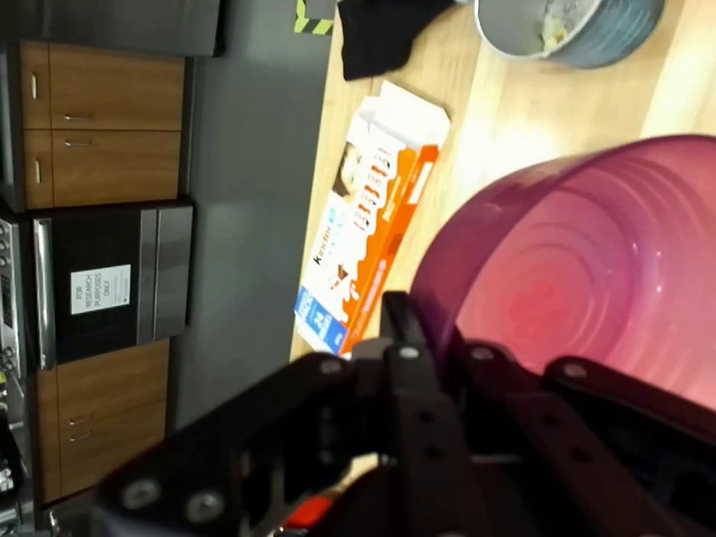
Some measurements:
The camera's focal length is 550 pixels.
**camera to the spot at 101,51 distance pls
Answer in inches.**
~94.5 in.

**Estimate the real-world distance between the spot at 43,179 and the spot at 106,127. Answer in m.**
~0.382 m.

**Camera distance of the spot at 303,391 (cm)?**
~10.8 cm.

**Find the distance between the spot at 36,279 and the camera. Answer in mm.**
~2495 mm.

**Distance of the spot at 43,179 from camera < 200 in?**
Yes.

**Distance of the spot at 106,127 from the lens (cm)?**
~255.6 cm.

